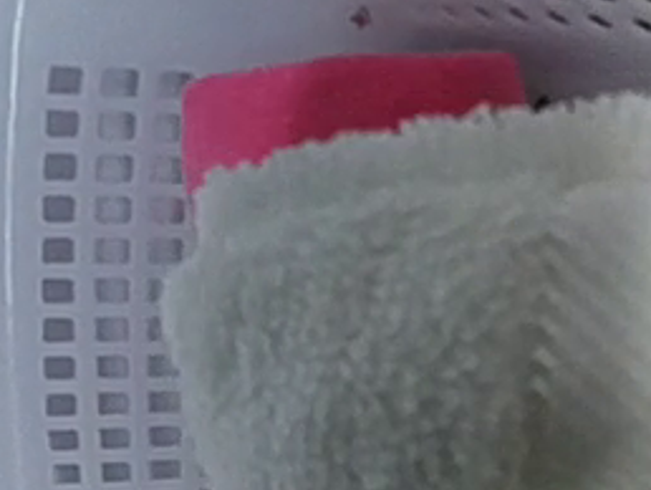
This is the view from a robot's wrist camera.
### Estimate depth: the cream-white towel at column 447, row 423. [millimeters]
62 millimetres.

### Tell me: the pink towel at column 346, row 94 or the point at column 574, row 370, which is nearer the camera?
The point at column 574, row 370.

### Which is closer: the point at column 450, row 367, the point at column 531, row 36?
The point at column 450, row 367.

### Could you estimate how far the point at column 359, row 306 is from the camera? [millimeters]
65 millimetres.

### Can you tell how far the point at column 362, row 430 is from the camera? [millimeters]
63 millimetres.

### the depth at the point at column 495, row 13? [millimeters]
156 millimetres.

### What's the range from the camera to the point at column 516, row 77? [millimeters]
154 millimetres.

